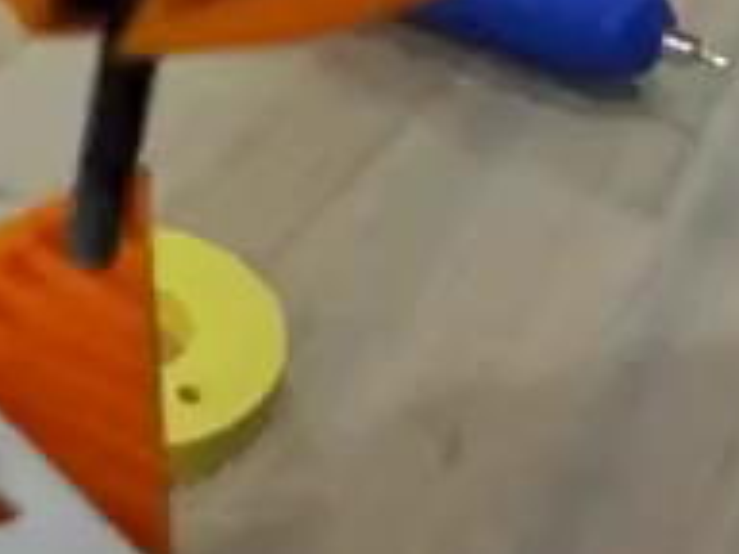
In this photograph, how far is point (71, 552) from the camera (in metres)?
0.106

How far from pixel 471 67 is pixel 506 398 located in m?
0.172

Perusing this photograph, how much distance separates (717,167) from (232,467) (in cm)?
22.3

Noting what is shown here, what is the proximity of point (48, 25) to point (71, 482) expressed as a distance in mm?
40

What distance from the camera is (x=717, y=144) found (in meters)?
0.520

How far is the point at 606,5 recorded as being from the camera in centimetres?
51.5

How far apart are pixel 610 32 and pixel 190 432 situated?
240mm

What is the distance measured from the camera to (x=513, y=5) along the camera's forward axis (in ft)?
1.717

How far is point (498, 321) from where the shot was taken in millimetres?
432

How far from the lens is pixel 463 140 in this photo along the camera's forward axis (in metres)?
0.499

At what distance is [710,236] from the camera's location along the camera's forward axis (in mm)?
477

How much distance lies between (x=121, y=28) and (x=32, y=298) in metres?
0.032

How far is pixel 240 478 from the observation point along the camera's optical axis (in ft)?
1.216

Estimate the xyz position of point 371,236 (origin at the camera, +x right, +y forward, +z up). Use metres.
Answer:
(0.000, 0.453, 0.013)

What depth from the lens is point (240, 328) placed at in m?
0.391

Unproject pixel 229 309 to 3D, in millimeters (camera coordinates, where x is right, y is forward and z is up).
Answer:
(-40, 396, -9)

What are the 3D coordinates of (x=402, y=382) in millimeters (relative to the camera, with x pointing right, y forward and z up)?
(8, 406, -29)

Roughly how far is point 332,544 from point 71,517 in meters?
0.256
